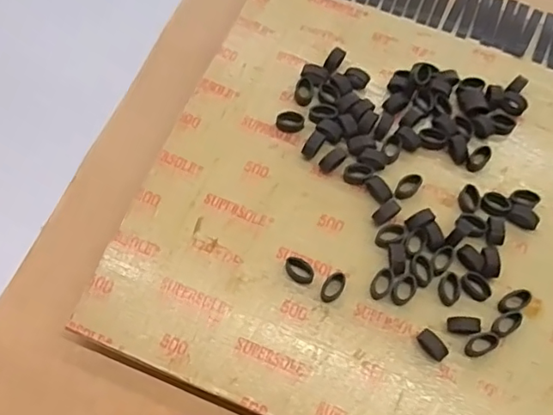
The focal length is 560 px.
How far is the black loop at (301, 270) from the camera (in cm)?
39.7
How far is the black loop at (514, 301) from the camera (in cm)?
39.2
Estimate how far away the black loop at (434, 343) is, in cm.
37.7
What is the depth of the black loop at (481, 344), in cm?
38.2
